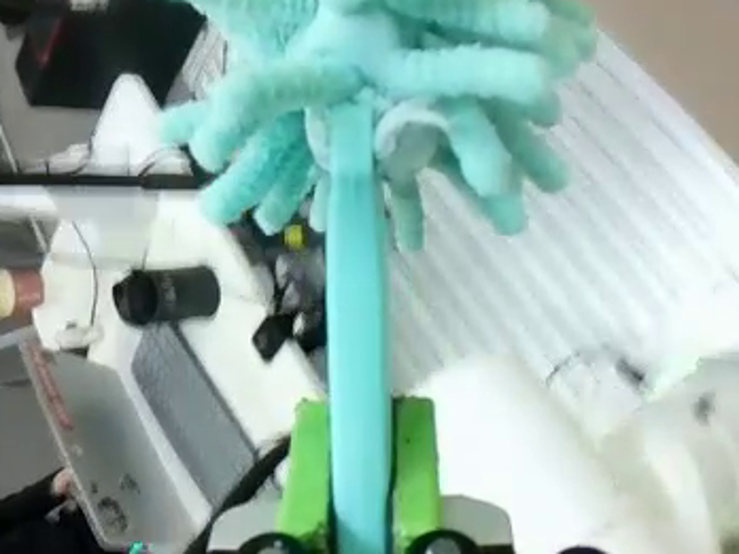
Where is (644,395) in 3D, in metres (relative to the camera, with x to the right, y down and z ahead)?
(0.253, 0.109, 0.670)

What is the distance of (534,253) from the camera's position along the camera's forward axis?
0.801m

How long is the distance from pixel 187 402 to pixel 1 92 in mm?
3446

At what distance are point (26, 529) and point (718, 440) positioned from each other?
1.498 metres

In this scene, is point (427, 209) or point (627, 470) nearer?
point (627, 470)

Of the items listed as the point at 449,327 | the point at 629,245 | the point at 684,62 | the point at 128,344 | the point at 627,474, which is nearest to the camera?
the point at 627,474

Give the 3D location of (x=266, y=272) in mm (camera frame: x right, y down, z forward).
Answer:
(-131, -5, 969)

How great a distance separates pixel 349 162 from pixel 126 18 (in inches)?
93.66

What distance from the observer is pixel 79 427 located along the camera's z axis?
1.028 meters

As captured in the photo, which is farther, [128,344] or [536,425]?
[128,344]

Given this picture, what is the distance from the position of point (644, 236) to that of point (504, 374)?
14.50 inches

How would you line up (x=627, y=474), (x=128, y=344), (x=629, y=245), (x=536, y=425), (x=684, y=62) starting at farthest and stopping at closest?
1. (x=128, y=344)
2. (x=629, y=245)
3. (x=684, y=62)
4. (x=627, y=474)
5. (x=536, y=425)

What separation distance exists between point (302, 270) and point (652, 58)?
525 mm

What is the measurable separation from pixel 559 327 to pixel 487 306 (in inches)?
3.69

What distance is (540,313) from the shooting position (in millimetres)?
800

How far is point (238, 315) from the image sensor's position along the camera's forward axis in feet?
3.237

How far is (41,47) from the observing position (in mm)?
2190

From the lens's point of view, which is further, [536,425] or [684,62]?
[684,62]

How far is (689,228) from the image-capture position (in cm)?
68.2

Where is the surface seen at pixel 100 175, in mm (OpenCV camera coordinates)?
(-209, -80, 571)

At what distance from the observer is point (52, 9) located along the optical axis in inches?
84.04

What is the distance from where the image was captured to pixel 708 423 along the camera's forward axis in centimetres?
51.3

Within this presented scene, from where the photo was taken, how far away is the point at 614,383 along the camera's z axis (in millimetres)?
710
